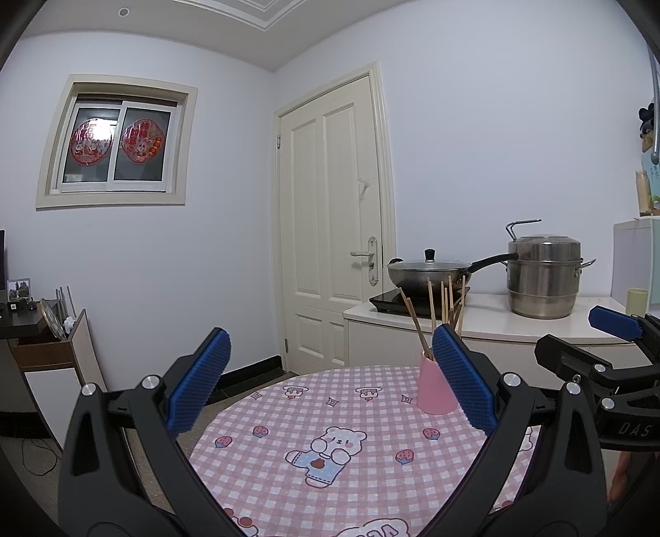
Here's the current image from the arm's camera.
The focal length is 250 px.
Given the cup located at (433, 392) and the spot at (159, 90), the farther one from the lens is the spot at (159, 90).
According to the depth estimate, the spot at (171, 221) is 133.7 cm from the camera.
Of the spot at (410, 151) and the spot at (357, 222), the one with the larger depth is the spot at (357, 222).
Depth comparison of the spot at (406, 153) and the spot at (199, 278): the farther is the spot at (199, 278).
